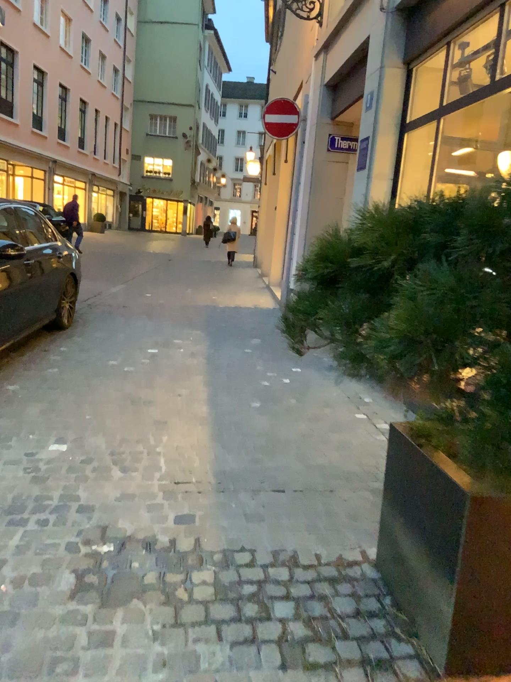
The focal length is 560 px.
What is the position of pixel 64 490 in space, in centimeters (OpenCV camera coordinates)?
(-90, 74, 267)

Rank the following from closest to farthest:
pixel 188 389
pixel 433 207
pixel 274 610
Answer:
pixel 433 207 → pixel 274 610 → pixel 188 389

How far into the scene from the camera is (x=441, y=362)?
1.39 metres

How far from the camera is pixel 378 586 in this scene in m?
2.09

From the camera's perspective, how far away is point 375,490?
9.30 feet

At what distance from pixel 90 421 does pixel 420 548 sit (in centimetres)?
240

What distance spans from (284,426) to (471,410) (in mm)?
2460

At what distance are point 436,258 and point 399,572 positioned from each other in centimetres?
114

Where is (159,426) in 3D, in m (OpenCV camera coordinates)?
(-0.60, 0.59, 3.58)

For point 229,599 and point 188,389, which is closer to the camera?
point 229,599

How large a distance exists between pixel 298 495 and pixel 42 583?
124cm

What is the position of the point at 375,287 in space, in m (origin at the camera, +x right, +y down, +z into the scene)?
(0.36, -0.14, 1.67)

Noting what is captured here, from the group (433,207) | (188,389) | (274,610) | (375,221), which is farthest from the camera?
(188,389)

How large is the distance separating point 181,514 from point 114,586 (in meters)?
0.54

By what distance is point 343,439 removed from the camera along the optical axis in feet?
11.6

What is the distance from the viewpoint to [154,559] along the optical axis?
7.11ft

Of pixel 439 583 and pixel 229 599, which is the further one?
pixel 229 599

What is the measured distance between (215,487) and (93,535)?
68 cm

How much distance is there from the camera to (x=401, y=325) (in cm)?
142

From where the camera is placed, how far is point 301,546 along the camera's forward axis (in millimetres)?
2322

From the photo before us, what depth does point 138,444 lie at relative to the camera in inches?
128

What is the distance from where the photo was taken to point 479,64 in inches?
149
